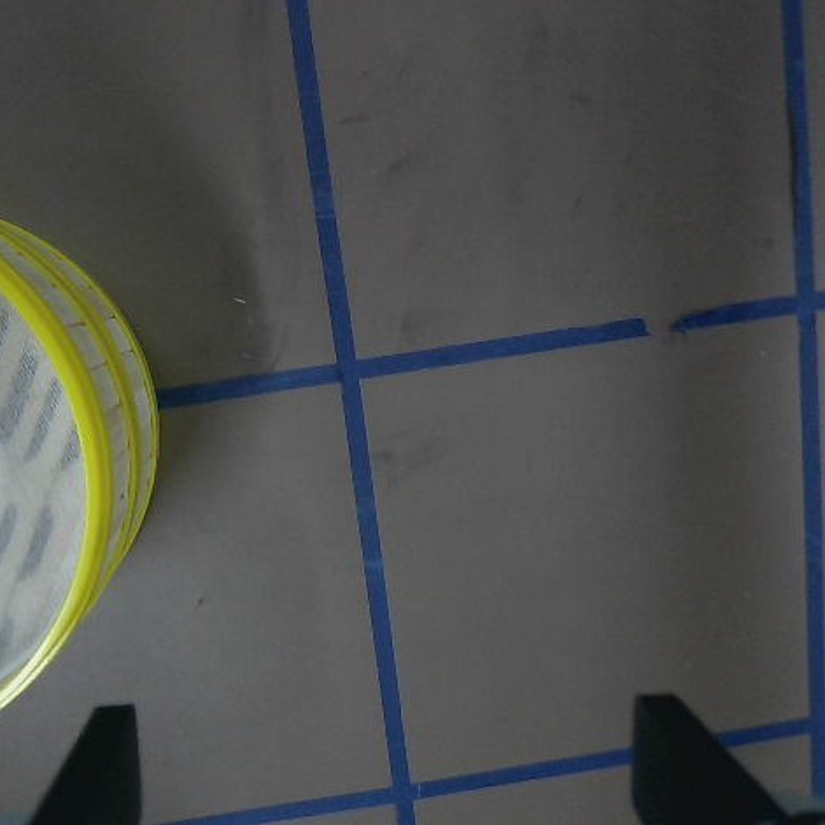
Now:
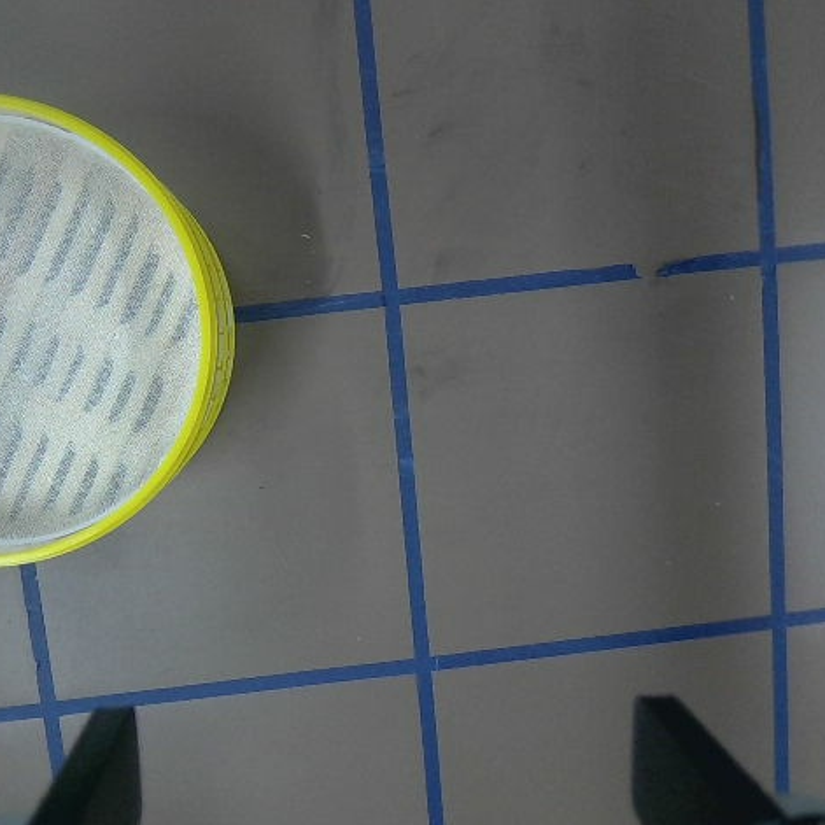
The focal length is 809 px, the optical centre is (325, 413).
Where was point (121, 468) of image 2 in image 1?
[7, 622]
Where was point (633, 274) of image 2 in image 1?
[643, 330]
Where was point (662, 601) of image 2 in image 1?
hidden
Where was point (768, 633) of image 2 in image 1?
[805, 737]
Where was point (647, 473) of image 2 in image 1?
[662, 564]
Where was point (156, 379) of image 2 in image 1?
[44, 512]
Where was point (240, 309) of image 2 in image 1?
[165, 391]
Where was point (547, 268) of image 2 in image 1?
[537, 327]
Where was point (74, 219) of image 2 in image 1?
out of view
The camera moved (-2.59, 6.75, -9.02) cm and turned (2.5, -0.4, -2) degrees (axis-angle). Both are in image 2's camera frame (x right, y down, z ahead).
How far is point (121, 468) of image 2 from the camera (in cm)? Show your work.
In image 1: (7, 622)
Lens distortion: small
Corrected for the turn = (7, 622) rotated by (-2.5, 0.4, 2) degrees = (2, 648)
Shift in y = 648 - 468 = 180 px
Pixels from centre = 648 - 413 = 235 px
Depth = (focal length * move down - pixels from centre * move ahead) / shift = (809 * 6.75 - 235 * (-9.02)) / 180 = (5460.75 - (-2119.7)) / 180 = 7580.45 / 180 = 42.1 cm
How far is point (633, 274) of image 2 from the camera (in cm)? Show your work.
In image 1: (643, 330)
Lens distortion: small
Corrected for the turn = (643, 330) rotated by (-2.5, 0.4, 2) degrees = (651, 377)
Shift in y = 377 - 274 = 103 px
Pixels from centre = 377 - 413 = -36 px
Depth = (focal length * move down - pixels from centre * move ahead) / shift = (809 * 6.75 - (-36) * (-9.02)) / 103 = (5460.75 - 324.72) / 103 = 5136.03 / 103 = 49.9 cm
